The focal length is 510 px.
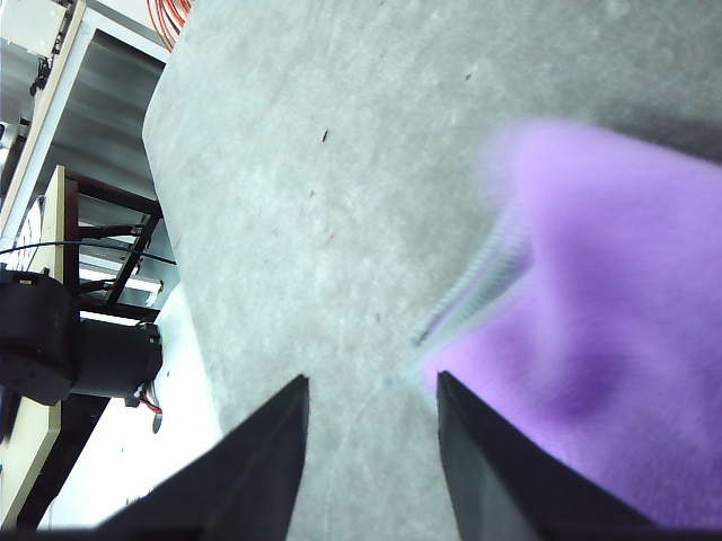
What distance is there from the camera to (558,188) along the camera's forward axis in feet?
0.548

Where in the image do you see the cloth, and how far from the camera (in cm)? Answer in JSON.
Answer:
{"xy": [609, 339], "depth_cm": 14.9}

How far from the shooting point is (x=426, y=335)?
0.214 meters

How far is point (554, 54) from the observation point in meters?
0.202

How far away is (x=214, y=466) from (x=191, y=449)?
0.305 meters

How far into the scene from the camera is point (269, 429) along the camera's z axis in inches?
3.72

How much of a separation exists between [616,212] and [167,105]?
599 millimetres

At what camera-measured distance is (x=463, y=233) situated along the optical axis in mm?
213

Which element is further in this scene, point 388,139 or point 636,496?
point 388,139

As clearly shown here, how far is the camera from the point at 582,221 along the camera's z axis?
0.160 metres

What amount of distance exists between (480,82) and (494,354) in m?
0.125

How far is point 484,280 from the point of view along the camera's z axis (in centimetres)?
19.5

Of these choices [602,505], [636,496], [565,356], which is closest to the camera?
[602,505]

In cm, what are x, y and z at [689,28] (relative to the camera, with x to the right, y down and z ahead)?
(10.3, -7.7, 16.4)

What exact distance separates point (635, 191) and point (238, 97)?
0.378 metres

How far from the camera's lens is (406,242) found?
23.8 centimetres

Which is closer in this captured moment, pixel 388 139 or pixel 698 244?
pixel 698 244

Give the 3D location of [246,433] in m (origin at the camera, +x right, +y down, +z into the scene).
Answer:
(-0.023, 0.030, 0.093)
